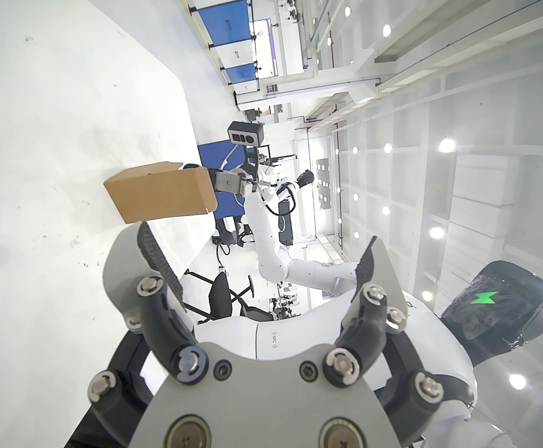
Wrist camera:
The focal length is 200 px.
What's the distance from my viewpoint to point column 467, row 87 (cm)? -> 316.4 centimetres
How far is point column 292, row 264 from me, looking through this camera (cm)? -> 64.2 centimetres
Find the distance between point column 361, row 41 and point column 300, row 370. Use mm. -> 7036 millimetres
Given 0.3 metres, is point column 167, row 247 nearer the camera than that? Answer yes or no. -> No
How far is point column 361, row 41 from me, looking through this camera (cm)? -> 471.2 centimetres
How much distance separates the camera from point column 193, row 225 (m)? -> 0.668 metres
